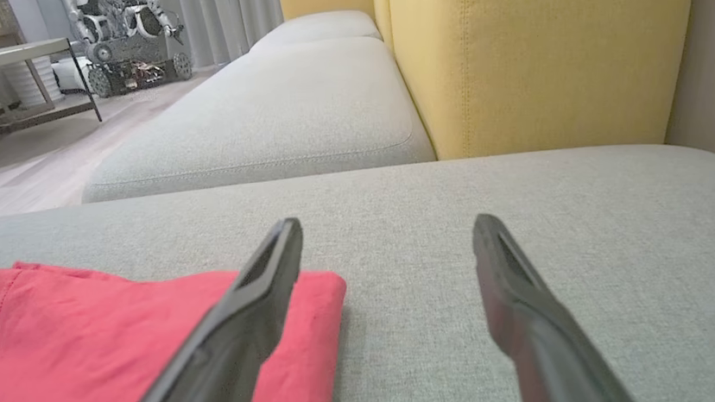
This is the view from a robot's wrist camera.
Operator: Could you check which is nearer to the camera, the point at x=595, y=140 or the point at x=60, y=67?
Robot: The point at x=595, y=140
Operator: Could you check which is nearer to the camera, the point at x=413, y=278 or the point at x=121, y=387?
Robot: The point at x=121, y=387
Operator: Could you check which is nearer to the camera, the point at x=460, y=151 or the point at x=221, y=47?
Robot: The point at x=460, y=151
